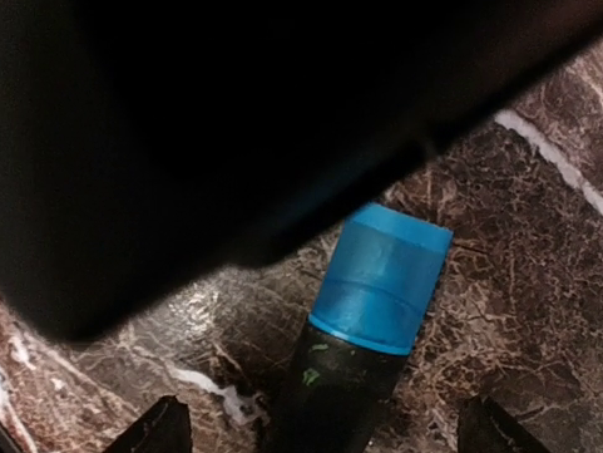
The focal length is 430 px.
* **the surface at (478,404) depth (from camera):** 88 millimetres
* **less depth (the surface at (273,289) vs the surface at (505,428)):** the surface at (505,428)
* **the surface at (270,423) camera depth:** 111 millimetres
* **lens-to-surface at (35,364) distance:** 119 millimetres
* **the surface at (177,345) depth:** 116 millimetres
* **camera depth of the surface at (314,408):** 102 millimetres
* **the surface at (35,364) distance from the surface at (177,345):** 54 millimetres
